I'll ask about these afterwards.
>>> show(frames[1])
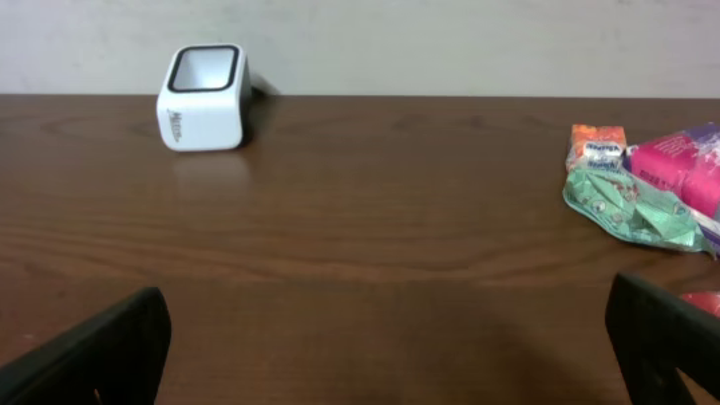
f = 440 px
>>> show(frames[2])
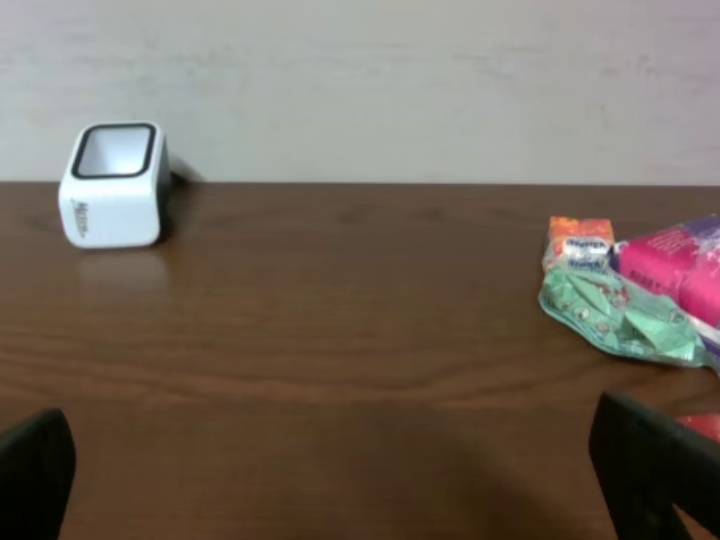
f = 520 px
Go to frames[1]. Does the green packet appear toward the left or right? right
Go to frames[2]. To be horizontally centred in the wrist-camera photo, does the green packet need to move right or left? left
